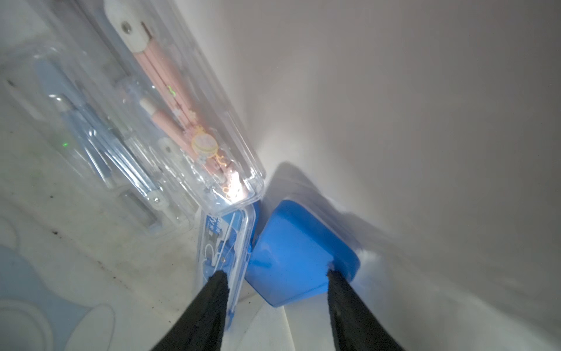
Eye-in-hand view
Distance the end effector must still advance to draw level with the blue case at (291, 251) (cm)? 1.7 cm
